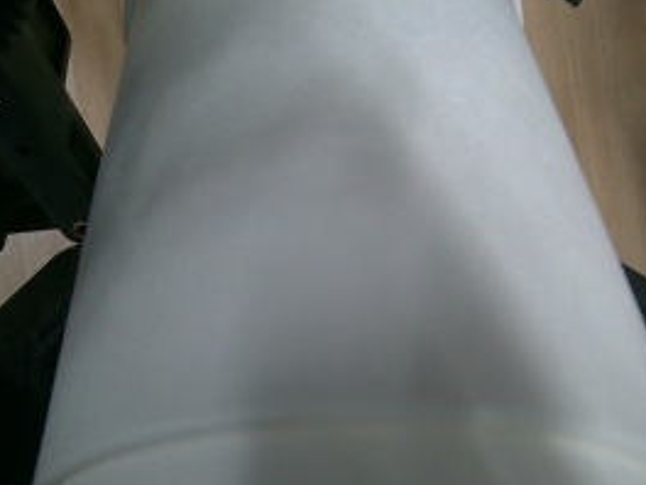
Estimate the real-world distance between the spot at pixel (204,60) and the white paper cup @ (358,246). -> 3 centimetres.
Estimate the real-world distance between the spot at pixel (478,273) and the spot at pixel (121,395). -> 4 centimetres.
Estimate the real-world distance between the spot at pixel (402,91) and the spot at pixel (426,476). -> 4 centimetres.
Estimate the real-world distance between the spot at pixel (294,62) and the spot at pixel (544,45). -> 16 centimetres.
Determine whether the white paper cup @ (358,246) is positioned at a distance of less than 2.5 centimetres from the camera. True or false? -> False.
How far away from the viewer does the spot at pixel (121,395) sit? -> 5 centimetres.
